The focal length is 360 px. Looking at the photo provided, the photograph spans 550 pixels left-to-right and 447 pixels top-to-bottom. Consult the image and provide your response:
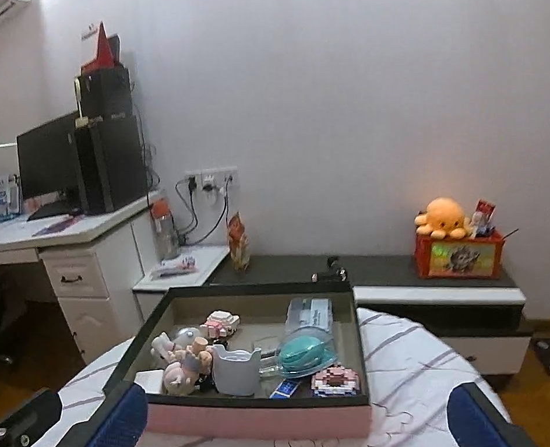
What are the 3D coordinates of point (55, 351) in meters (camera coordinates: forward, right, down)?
(1.653, -1.251, 0.657)

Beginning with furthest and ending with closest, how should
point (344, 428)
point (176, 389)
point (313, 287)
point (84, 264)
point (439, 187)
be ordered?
point (439, 187)
point (84, 264)
point (313, 287)
point (176, 389)
point (344, 428)

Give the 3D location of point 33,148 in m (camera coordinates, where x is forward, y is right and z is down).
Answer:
(1.496, -1.209, -0.431)

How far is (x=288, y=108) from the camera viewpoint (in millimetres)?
1370

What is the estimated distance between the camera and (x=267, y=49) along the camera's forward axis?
131.3 cm

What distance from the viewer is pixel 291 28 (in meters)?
1.266

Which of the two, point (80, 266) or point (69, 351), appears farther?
point (69, 351)

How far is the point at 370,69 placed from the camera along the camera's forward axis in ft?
4.122

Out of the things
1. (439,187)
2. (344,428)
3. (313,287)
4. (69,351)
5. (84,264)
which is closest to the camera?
(344,428)

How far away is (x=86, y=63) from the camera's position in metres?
1.217

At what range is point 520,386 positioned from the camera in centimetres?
106.9

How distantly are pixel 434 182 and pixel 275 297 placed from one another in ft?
3.493

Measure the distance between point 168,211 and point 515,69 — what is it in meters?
1.564

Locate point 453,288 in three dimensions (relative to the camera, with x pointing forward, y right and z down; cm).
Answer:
(113.1, 62.2, 21.1)

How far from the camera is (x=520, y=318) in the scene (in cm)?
103.2

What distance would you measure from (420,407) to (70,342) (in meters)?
1.979

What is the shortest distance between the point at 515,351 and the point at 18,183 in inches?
104.95

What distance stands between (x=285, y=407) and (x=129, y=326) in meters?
1.170

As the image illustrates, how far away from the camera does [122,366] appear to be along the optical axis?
369mm

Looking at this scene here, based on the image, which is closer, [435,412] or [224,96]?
[435,412]

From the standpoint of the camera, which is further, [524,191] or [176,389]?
[524,191]

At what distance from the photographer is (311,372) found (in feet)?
1.193

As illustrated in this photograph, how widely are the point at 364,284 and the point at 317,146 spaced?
56.1 cm
